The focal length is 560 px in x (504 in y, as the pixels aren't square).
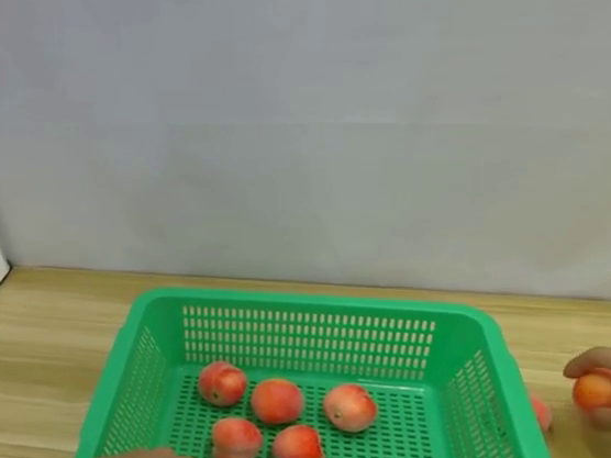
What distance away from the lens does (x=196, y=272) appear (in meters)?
0.75

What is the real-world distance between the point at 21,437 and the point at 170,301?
0.725 feet

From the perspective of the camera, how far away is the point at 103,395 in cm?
44.7

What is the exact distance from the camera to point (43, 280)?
2.388 feet

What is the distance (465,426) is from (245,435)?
0.19 meters

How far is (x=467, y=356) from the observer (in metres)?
0.57

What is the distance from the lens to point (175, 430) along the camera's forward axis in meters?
0.54

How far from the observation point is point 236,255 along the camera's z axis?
28.85 inches

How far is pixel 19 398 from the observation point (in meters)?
0.56

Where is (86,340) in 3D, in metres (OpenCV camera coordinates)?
(-0.267, 0.153, 0.646)

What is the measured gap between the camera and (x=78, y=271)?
74.9cm

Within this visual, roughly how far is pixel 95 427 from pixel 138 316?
0.464ft

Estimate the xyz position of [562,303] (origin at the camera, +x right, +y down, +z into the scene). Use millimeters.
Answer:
(288, 99, 724)

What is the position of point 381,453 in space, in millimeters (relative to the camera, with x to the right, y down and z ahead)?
(70, 236, 540)

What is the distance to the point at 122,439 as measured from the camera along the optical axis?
45.5 cm
